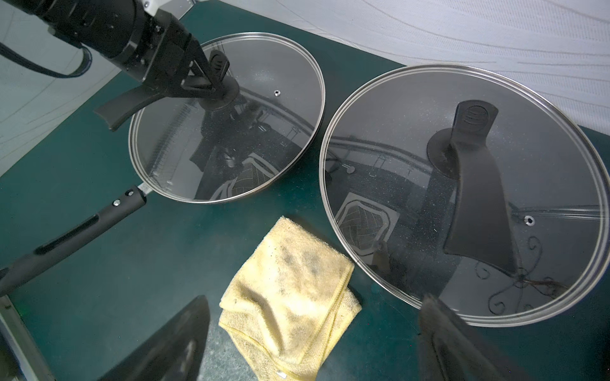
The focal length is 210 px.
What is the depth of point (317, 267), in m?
0.304
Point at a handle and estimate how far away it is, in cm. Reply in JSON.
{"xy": [117, 110], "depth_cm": 24.6}
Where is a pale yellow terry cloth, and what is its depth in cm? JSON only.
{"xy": [289, 304], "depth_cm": 28.9}
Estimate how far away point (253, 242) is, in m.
0.339
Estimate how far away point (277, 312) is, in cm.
28.5
